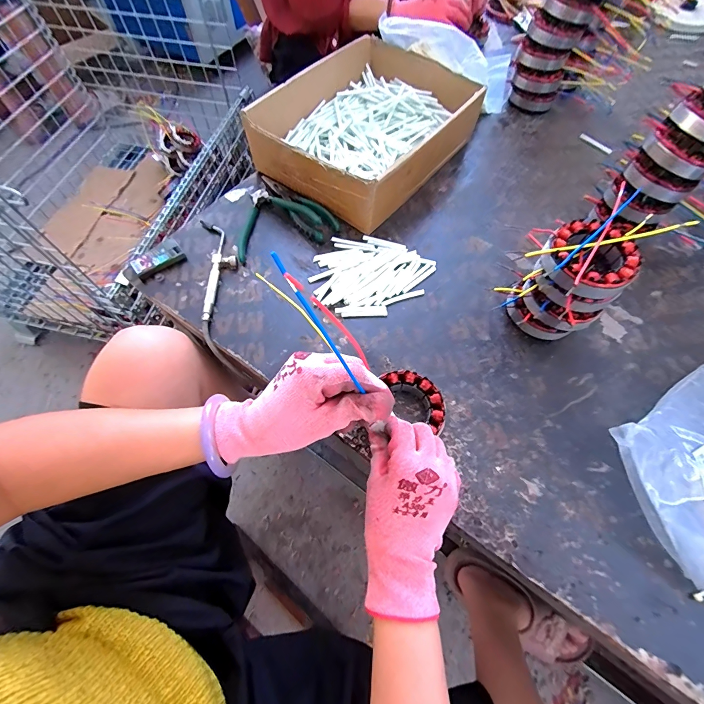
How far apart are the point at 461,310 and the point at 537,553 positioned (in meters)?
0.282

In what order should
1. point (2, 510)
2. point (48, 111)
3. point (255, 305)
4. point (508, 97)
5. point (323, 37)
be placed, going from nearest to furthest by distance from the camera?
point (2, 510)
point (255, 305)
point (508, 97)
point (323, 37)
point (48, 111)

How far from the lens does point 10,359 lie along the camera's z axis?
3.527 ft

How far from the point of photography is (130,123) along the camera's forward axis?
51.47 inches

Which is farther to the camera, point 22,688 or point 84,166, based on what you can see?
point 84,166

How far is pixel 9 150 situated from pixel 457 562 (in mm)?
1665

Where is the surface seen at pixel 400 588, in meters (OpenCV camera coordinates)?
(0.035, 0.173, 0.258)

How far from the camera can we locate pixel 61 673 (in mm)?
247

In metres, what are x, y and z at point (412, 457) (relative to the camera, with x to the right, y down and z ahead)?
(0.049, 0.085, 0.283)

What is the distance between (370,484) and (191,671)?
236 mm

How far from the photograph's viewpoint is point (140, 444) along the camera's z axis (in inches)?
11.09

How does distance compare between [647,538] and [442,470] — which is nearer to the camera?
[442,470]

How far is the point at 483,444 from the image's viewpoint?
1.270 feet

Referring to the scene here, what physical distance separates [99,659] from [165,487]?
13.9 centimetres

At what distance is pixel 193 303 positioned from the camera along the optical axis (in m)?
0.459

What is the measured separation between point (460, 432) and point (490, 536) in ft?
0.339

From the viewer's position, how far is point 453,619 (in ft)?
2.515

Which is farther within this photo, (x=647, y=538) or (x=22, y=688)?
(x=647, y=538)

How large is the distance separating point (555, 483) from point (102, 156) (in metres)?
1.647

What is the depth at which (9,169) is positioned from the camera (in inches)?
43.26

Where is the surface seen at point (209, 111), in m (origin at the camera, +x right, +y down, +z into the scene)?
(-0.467, -0.789, 1.153)

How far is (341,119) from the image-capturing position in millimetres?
595

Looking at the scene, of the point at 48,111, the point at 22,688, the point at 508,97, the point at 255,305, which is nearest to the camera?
the point at 22,688
